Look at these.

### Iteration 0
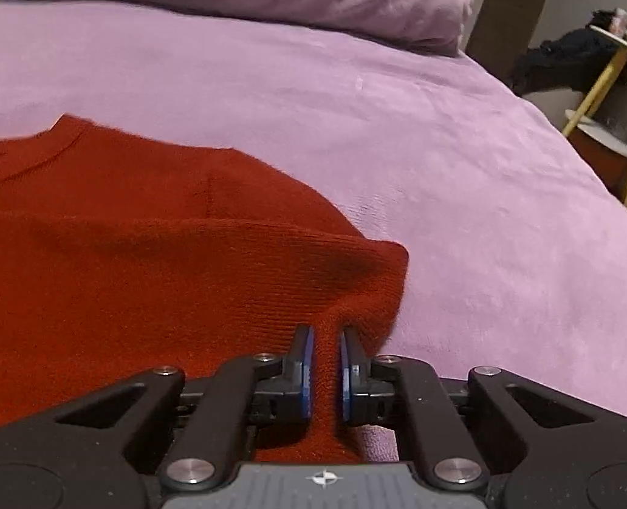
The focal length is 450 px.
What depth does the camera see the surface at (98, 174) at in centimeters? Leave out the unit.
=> 20.4
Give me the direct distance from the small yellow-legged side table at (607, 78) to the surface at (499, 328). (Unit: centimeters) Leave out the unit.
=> 180.6
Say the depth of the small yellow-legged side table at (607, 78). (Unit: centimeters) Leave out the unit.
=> 142.2
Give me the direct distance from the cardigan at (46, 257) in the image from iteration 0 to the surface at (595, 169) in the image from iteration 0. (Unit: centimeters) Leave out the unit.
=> 203.3
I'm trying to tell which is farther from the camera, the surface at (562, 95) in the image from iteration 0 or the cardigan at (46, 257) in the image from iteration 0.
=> surface at (562, 95) in the image from iteration 0

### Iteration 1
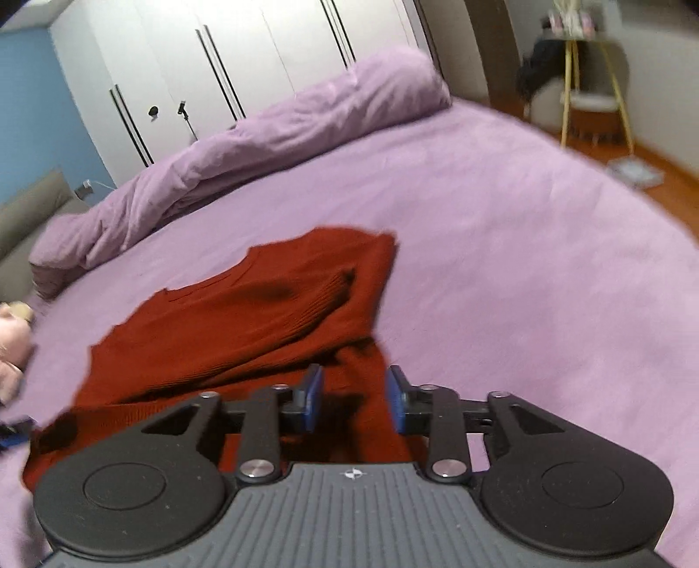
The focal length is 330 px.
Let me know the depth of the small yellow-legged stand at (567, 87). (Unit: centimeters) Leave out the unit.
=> 115.9

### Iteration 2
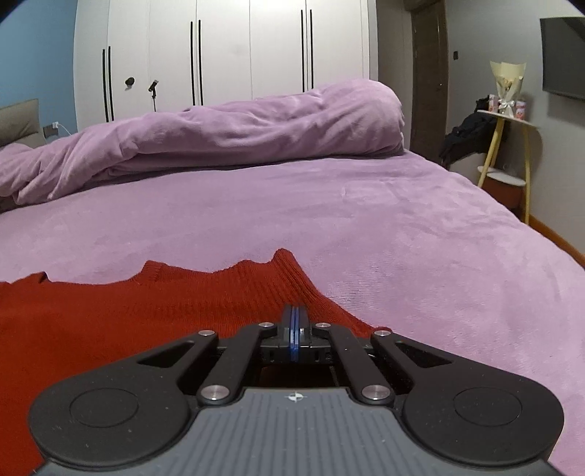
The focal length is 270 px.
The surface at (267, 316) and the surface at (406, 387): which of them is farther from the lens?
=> surface at (267, 316)
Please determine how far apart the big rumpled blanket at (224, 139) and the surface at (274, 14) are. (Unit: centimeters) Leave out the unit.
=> 160.1

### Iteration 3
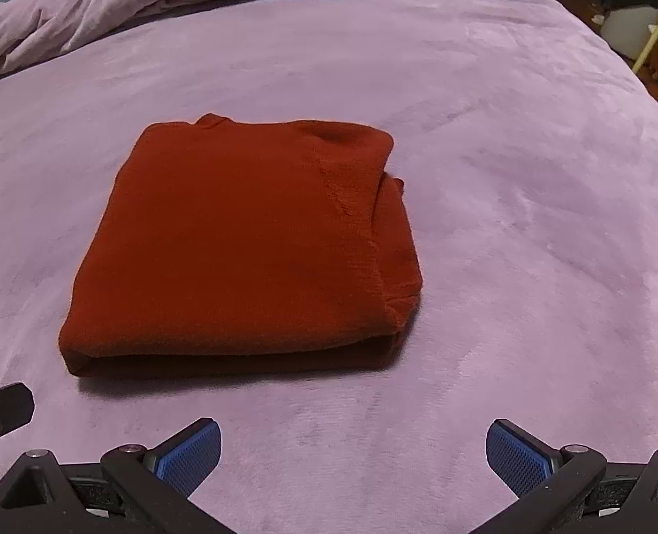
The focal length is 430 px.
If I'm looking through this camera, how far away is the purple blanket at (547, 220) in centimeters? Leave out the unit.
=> 32.7
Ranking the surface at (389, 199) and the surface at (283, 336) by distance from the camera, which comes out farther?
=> surface at (389, 199)
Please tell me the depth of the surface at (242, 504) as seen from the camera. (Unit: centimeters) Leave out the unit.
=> 21.1
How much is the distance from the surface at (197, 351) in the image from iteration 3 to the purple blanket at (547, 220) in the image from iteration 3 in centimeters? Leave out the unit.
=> 29.1
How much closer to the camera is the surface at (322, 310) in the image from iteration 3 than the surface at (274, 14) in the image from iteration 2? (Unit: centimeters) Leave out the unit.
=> 112.5
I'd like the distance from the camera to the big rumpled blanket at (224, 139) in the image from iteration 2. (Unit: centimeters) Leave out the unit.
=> 57.1
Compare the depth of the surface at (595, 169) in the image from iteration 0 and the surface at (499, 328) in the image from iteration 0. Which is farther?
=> surface at (595, 169) in the image from iteration 0
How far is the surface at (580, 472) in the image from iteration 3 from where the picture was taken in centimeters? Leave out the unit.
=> 6.8
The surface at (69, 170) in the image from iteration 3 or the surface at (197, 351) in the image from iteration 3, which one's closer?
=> surface at (197, 351) in the image from iteration 3
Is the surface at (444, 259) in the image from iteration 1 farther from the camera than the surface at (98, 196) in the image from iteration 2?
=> No
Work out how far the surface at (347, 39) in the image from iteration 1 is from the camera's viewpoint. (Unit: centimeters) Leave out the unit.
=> 153.4
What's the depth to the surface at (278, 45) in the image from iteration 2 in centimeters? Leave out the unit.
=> 150.5
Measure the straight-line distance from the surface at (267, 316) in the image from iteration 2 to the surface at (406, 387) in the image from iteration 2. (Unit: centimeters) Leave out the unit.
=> 10.2
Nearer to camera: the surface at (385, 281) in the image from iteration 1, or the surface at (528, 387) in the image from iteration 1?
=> surface at (528, 387) in the image from iteration 1
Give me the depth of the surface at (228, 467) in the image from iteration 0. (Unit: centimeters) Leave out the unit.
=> 5.9
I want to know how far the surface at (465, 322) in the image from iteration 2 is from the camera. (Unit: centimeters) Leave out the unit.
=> 15.8
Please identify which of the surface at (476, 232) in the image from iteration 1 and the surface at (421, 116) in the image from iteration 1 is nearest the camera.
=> surface at (476, 232) in the image from iteration 1
